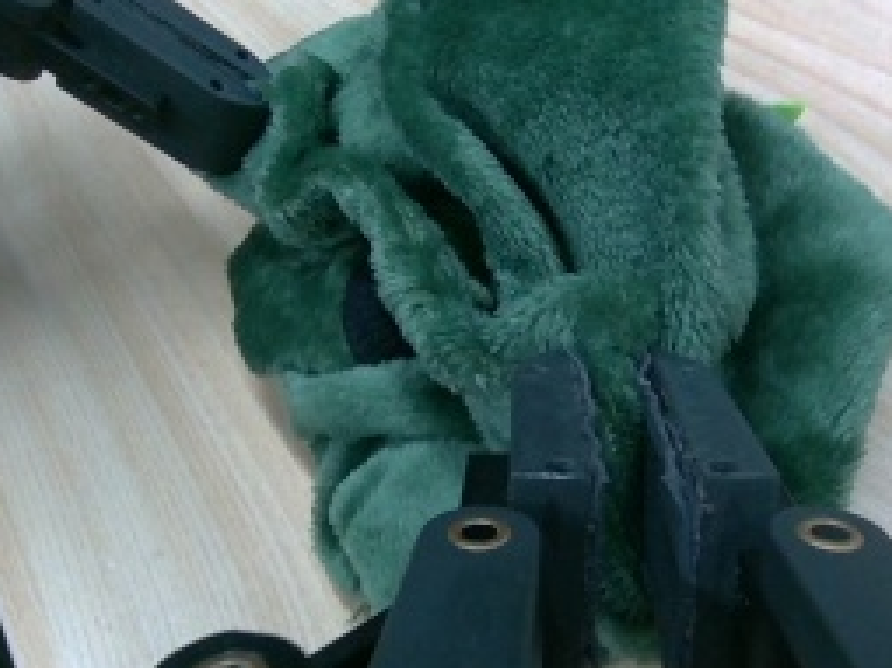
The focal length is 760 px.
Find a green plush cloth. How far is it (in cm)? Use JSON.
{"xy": [512, 155], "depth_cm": 10.7}
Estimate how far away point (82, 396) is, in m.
0.205
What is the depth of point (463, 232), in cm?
12.2
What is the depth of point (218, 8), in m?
0.303
